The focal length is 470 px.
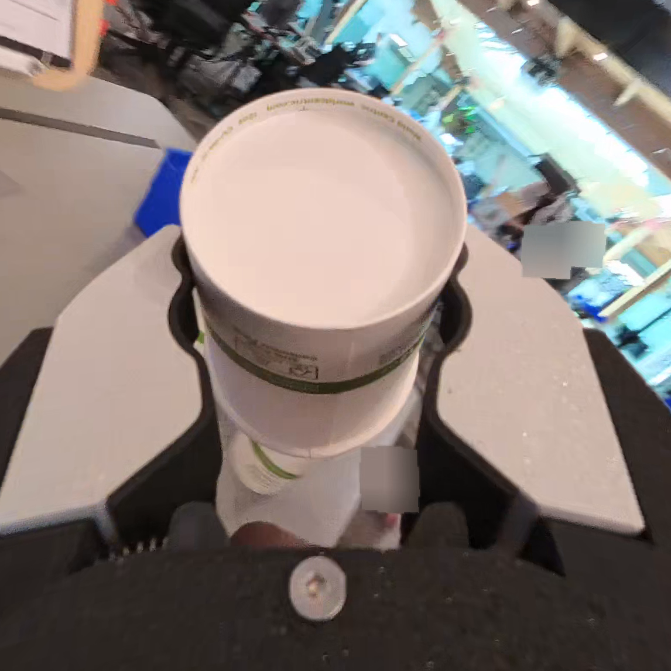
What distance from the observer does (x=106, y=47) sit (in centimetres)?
282.5

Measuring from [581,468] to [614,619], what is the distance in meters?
0.02

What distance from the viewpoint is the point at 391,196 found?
0.10 m

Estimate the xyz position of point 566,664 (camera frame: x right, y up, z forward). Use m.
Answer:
(0.021, -0.029, 0.050)

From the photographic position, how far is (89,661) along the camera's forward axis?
0.05m

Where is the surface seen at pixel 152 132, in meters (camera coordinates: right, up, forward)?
(-0.313, 0.355, 0.747)

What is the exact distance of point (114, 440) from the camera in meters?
0.07

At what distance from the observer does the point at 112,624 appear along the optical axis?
0.05 m

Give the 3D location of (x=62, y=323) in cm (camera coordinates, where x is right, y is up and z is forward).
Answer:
(-5.2, 0.4, 8.9)

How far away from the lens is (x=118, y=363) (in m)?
0.08

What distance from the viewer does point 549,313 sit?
0.307ft

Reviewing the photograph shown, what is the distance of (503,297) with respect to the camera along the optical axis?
97mm

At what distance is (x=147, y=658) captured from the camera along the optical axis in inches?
1.94
